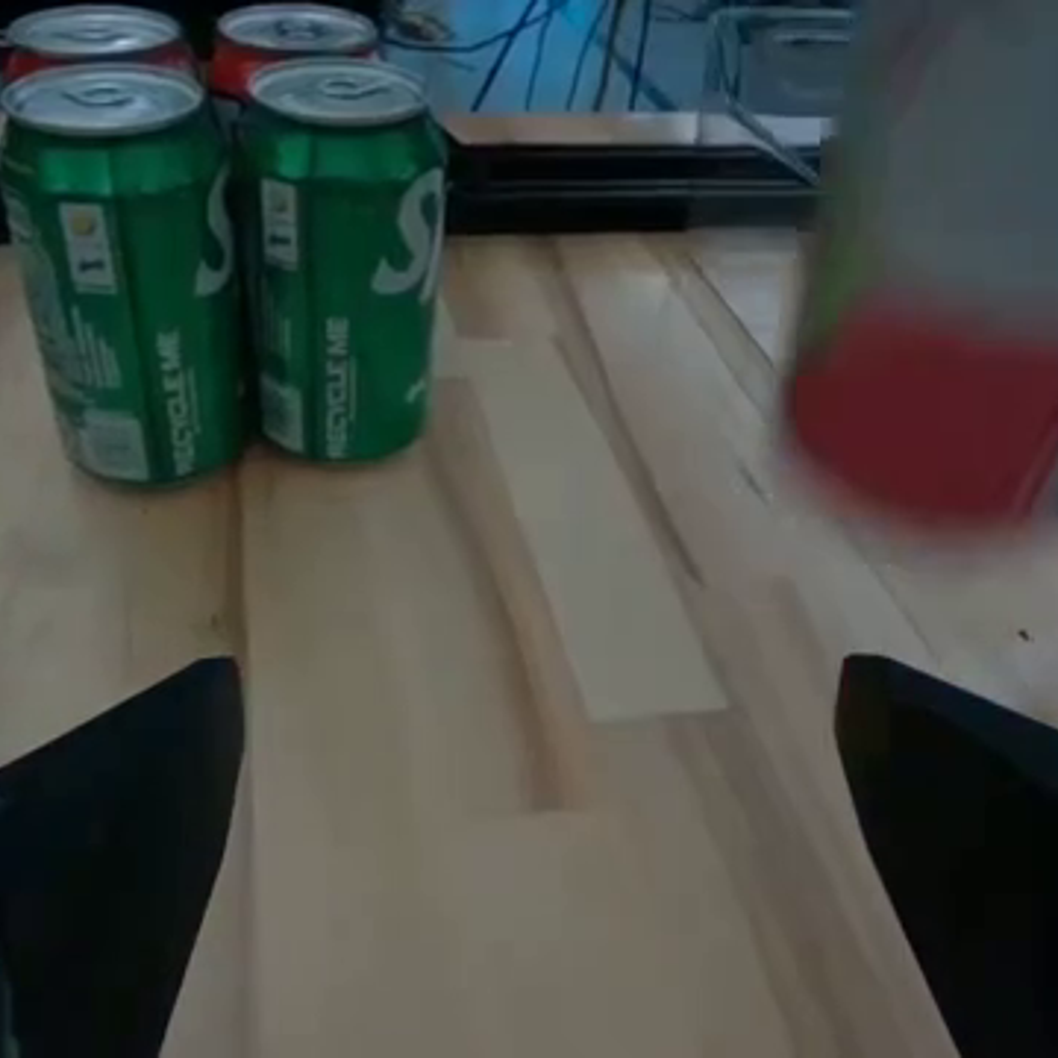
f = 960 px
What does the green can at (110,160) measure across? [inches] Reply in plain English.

The green can at (110,160) is roughly 2 inches across.

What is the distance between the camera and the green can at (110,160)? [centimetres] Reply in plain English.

Along the camera's viewing axis, the green can at (110,160) is 25 centimetres out.

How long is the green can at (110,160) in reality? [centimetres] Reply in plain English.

The longest measurement of the green can at (110,160) is around 12 centimetres.

